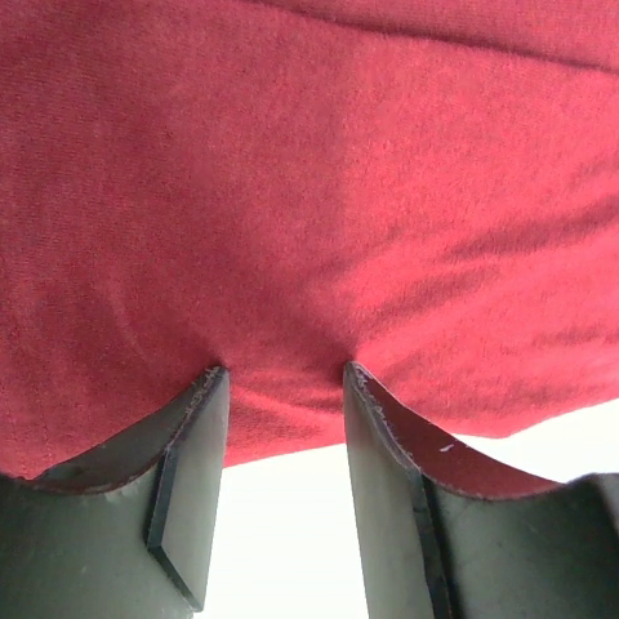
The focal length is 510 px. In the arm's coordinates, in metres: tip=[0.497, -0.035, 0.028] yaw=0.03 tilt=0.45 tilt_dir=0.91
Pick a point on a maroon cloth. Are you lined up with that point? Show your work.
Maroon cloth: pixel (132, 194)
Spot straight below the gripper: (283, 375)
Offset right in the image ≈ -0.034 m
Offset up in the image ≈ 0.058 m
Image right, in the arm's axes = (cos(yaw), sin(yaw)) = (cos(0.03), sin(0.03)) = (1.000, 0.030)
Image up, in the arm's axes = (-sin(yaw), cos(yaw)) = (-0.030, 1.000)
Move = offset right * image right + offset up * image up = -0.034 * (1.000, 0.030) + 0.058 * (-0.030, 1.000) = (-0.036, 0.057) m
Target = tip + move = (0.497, -0.035) + (-0.036, 0.057) = (0.461, 0.022) m
Length of the move = sqrt((-0.036)^2 + 0.057^2) = 0.067 m
Lined up (within 0.02 m)? 0.067 >= 0.02, so no
